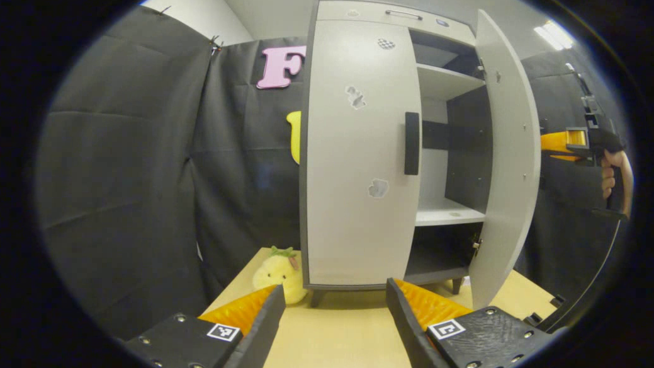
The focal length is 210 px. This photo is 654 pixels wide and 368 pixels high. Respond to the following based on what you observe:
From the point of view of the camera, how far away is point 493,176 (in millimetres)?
427

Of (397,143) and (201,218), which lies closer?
(397,143)

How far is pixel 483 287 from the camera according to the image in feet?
1.227

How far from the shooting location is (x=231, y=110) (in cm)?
90.4

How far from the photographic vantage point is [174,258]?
2.152 ft

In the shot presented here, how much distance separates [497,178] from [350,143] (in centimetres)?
42.3

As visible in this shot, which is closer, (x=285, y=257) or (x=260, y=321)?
(x=260, y=321)

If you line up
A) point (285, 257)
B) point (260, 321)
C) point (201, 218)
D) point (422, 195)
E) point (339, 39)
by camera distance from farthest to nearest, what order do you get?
point (201, 218)
point (422, 195)
point (285, 257)
point (339, 39)
point (260, 321)

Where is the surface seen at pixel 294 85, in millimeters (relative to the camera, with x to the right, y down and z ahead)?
(-162, -553, 880)

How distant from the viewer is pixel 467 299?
18.12 inches

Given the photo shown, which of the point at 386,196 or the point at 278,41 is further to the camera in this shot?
the point at 278,41

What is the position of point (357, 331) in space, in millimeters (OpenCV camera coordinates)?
(81, 466, 416)

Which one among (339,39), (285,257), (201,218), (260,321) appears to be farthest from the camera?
(201,218)

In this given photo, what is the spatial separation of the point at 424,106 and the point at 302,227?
64.3 centimetres

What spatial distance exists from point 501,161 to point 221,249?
4.252 ft

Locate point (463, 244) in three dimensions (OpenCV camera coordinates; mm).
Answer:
(477, 242, 558)

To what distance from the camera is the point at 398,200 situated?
0.435 meters

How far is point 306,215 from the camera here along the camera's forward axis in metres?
0.458

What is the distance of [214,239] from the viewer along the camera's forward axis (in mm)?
938

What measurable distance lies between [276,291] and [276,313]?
0.021m

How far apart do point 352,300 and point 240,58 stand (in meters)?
1.458

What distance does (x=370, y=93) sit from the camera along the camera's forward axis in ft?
1.303

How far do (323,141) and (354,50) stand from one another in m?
0.270
